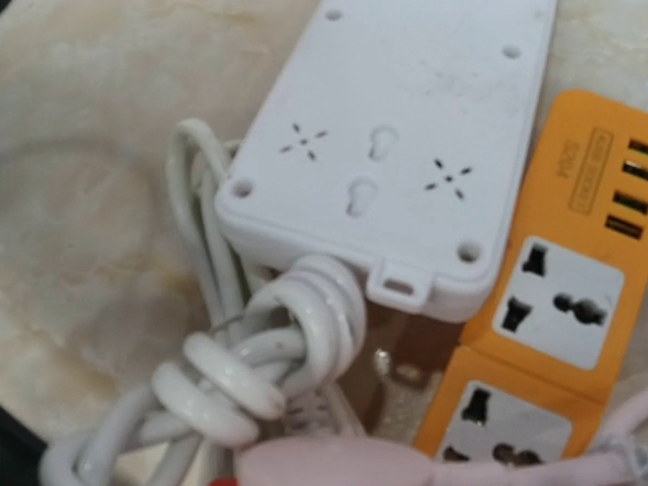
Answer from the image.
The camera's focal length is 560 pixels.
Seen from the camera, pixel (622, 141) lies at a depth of 176 mm.
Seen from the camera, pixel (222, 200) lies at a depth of 150 mm.
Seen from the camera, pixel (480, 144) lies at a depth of 148 mm.
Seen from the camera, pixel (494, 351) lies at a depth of 160 mm.
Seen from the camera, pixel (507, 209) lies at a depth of 139 mm.
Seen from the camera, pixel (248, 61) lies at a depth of 251 mm.
